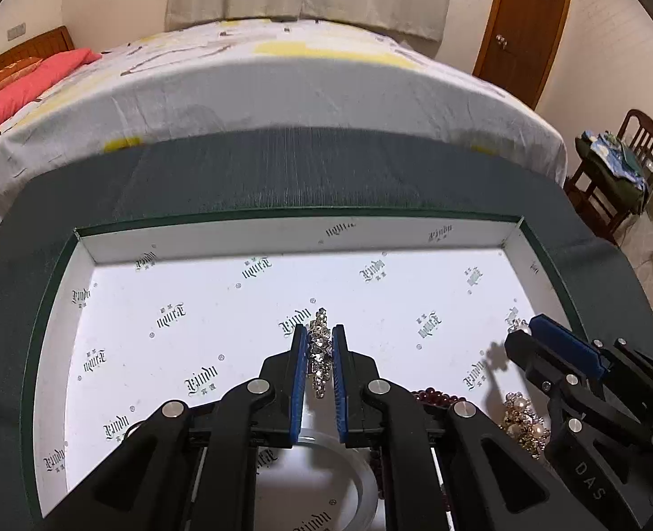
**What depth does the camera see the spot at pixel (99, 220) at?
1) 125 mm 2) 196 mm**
2

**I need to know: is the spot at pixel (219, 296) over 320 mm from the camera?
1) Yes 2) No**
2

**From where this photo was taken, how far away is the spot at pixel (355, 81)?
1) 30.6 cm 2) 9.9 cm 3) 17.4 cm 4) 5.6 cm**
1

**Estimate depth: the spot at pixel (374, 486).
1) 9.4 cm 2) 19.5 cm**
1

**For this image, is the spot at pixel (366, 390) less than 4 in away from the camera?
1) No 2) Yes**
2

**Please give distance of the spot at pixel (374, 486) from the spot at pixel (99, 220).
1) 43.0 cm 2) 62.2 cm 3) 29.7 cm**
3

